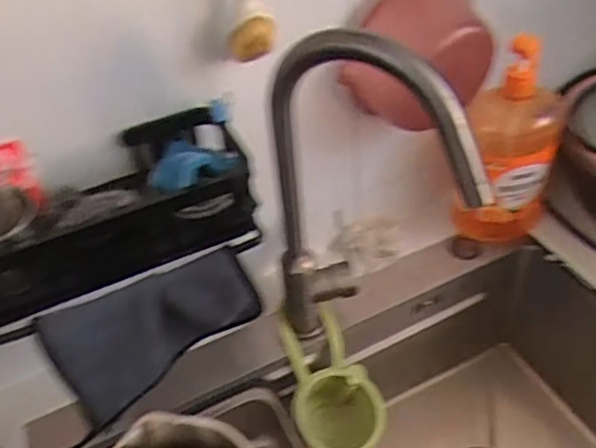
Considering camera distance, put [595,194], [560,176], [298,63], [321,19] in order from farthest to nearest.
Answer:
[560,176]
[595,194]
[298,63]
[321,19]

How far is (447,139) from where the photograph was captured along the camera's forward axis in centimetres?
42.3

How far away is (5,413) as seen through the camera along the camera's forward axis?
0.648 m

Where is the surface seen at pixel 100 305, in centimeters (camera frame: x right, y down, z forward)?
(-15.6, 6.5, 46.7)

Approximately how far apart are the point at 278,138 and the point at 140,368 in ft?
0.782

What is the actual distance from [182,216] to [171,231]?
0.018m

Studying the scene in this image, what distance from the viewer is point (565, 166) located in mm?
742

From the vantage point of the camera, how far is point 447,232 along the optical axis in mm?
978

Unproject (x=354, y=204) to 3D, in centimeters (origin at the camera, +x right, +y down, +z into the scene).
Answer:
(8.4, -3.0, 88.2)

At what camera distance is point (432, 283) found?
75.8cm

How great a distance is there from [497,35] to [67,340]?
0.517 metres

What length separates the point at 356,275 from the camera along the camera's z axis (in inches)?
29.95

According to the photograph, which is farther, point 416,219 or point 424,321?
point 416,219

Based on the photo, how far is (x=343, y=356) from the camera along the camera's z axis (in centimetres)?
73.9

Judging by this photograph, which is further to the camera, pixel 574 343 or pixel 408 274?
pixel 574 343

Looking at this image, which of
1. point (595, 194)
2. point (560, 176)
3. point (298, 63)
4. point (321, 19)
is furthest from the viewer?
point (560, 176)

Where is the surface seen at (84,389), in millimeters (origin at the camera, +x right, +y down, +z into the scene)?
(-175, 135, 484)

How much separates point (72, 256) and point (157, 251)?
72 millimetres

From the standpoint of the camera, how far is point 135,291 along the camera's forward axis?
1.552ft

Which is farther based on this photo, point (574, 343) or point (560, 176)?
point (574, 343)

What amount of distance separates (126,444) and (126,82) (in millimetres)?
330

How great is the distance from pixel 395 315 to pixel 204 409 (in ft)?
0.857

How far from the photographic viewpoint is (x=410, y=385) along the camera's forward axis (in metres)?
0.859
